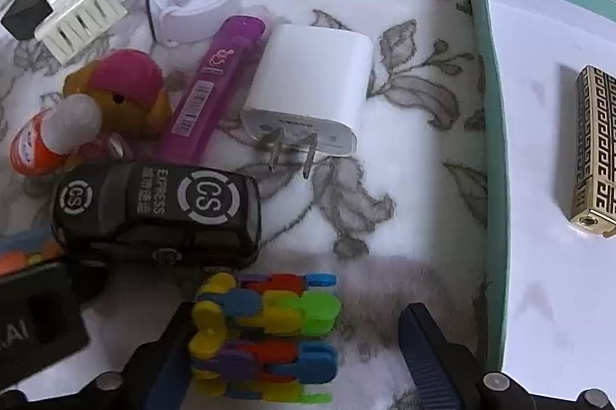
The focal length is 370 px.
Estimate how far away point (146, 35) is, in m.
0.172
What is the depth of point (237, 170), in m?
0.142
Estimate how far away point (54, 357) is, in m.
0.060
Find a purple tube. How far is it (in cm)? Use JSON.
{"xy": [210, 87], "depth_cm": 14.3}
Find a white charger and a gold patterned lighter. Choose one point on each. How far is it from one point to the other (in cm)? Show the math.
White charger: pixel (309, 91), depth ≈ 12.0 cm
Gold patterned lighter: pixel (598, 151), depth ≈ 11.2 cm
Offset in the image plane ≈ 11.9 cm
Depth offset = 12.0 - 11.2 = 0.8 cm
Distance = sqrt(offset in the image plane^2 + depth offset^2) = sqrt(11.9^2 + 0.8^2) = 11.9 cm
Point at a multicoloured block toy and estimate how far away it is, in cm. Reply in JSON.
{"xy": [267, 344], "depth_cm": 9.7}
